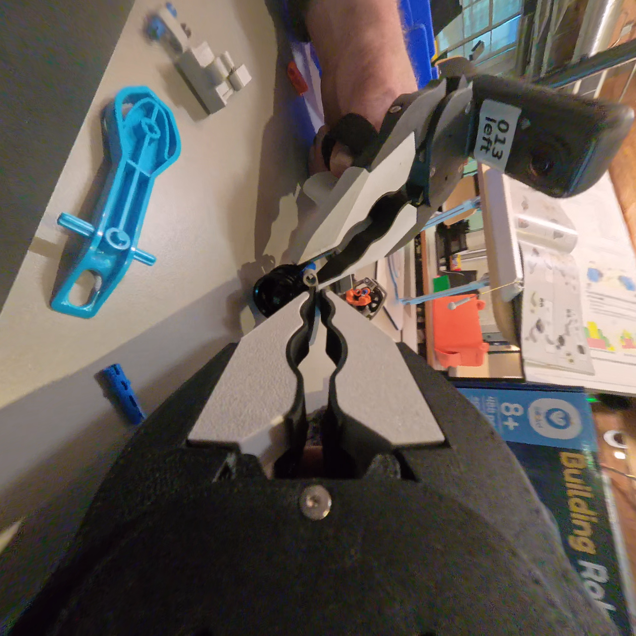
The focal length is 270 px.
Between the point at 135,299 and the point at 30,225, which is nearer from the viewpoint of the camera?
the point at 30,225

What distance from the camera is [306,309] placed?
0.385ft

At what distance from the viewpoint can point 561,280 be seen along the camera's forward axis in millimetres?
372

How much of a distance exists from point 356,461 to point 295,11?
32.5 centimetres

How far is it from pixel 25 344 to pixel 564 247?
0.57 meters

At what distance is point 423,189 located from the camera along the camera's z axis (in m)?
0.19

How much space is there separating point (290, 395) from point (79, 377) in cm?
7.4

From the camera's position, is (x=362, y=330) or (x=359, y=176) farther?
(x=359, y=176)

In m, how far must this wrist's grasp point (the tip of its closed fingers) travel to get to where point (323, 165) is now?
0.13

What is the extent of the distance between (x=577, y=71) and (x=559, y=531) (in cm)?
119.6

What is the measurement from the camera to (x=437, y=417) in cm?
6.9

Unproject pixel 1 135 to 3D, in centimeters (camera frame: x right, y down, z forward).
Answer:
(-8.0, -4.6, 6.8)

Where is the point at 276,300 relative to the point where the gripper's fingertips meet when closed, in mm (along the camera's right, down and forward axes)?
(-25, 5, 3)

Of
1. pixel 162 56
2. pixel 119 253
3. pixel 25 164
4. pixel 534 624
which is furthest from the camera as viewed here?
pixel 162 56

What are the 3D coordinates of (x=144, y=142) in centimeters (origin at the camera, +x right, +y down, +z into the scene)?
(-6.9, -7.0, 10.6)

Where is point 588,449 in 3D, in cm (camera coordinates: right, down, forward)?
(28.3, 13.8, 28.0)

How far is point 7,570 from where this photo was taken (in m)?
0.07

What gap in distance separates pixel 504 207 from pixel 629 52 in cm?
89.2

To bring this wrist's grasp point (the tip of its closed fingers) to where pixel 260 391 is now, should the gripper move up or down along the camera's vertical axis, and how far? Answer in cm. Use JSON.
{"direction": "down", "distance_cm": 3.6}

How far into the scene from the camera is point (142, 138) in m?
0.11

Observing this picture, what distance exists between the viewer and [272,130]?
199 millimetres

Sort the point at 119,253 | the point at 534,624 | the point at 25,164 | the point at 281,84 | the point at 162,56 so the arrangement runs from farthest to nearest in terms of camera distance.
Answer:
the point at 281,84 → the point at 162,56 → the point at 119,253 → the point at 25,164 → the point at 534,624

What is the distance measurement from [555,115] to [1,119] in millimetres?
226

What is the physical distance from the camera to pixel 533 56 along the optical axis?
16.177 feet

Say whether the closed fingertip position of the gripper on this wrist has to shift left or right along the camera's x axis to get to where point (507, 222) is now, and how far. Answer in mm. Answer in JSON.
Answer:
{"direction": "right", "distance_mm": 259}

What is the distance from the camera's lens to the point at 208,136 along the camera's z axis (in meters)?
0.15

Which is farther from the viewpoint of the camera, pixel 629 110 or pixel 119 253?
pixel 629 110
